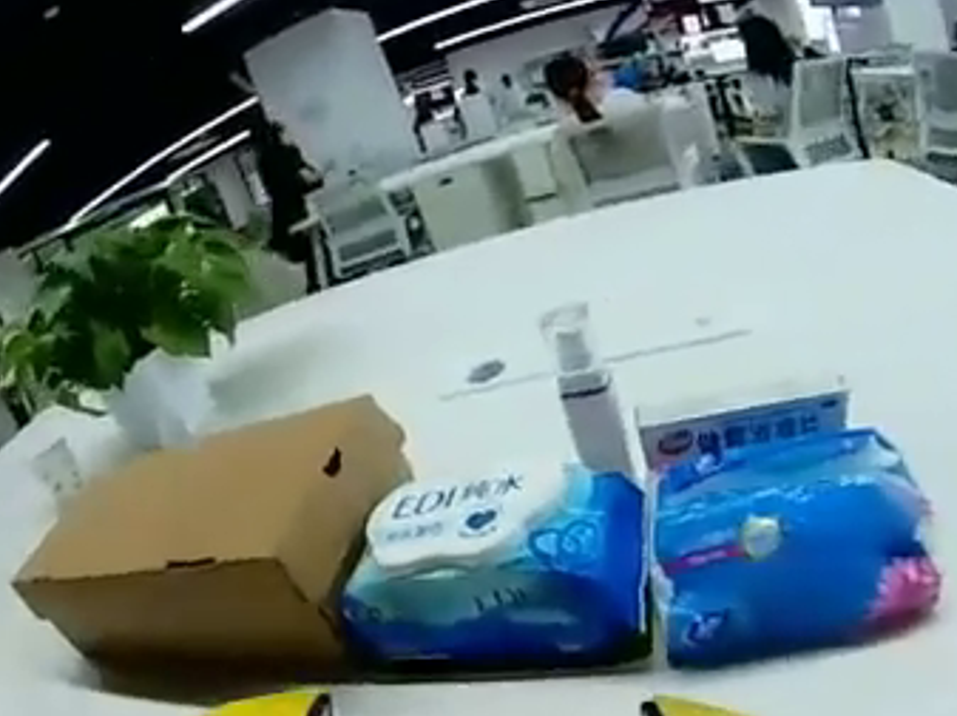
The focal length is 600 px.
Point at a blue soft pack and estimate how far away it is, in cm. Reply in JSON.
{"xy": [515, 566], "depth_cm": 25.4}
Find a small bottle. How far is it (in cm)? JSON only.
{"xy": [589, 402], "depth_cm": 31.8}
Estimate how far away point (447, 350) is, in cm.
66.2
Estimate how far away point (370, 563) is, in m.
0.290
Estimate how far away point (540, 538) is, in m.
0.259
